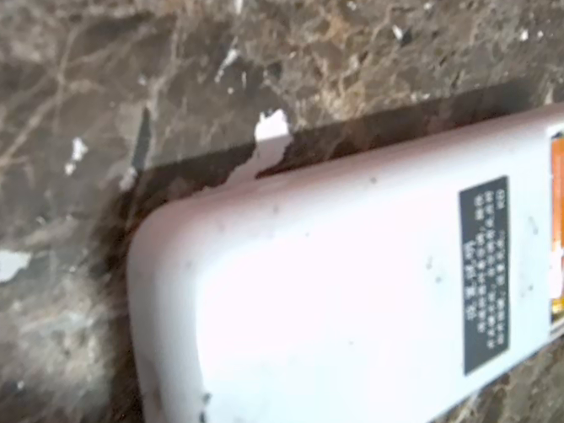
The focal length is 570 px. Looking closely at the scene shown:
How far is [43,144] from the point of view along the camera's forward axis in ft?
0.261

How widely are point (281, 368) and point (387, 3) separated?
7.8cm

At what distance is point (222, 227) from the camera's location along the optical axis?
8.2cm

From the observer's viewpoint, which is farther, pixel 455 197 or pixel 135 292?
pixel 455 197

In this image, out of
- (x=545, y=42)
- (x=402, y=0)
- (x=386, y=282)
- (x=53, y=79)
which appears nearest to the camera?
(x=53, y=79)

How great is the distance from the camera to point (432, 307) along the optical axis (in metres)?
0.113

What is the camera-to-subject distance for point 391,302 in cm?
10.5

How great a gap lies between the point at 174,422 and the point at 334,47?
7.4 cm

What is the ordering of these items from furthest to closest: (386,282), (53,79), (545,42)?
(545,42), (386,282), (53,79)

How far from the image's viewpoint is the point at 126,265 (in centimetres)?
9.0

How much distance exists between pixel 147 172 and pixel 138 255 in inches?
0.60

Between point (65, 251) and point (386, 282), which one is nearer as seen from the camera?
point (65, 251)

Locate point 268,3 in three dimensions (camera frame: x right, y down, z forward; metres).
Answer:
(-0.003, -0.036, 0.105)

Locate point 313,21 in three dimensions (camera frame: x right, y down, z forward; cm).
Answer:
(0.5, -3.5, 11.2)

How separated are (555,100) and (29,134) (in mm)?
153

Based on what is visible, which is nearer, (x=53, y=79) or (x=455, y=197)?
(x=53, y=79)

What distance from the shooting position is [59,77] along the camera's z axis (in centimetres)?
8.0

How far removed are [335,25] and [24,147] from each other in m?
0.066

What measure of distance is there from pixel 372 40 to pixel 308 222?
0.050m

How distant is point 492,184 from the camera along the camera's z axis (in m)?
0.123

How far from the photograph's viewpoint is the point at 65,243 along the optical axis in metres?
0.083

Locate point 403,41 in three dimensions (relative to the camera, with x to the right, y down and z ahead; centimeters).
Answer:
(2.6, -3.5, 13.0)

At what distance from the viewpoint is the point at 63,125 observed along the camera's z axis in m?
0.081
